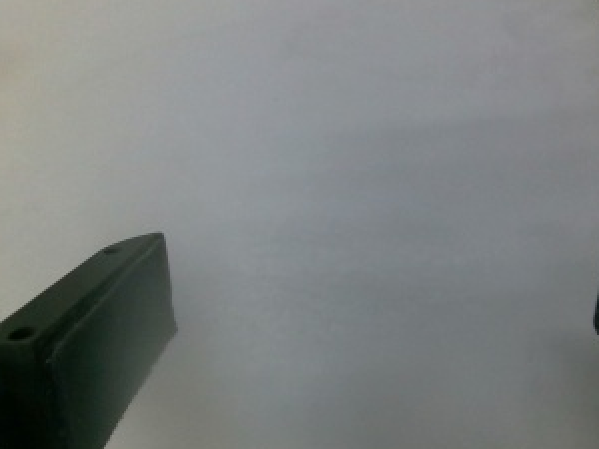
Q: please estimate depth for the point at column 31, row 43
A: About 27.6 cm from the camera.
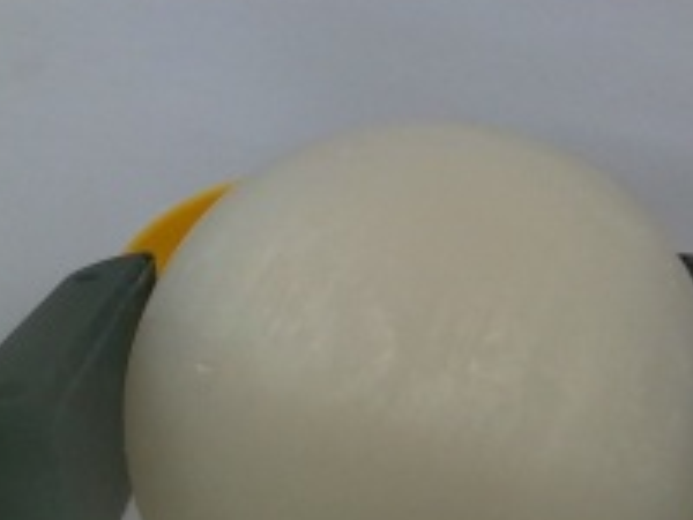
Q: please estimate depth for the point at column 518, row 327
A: About 6.5 cm from the camera.
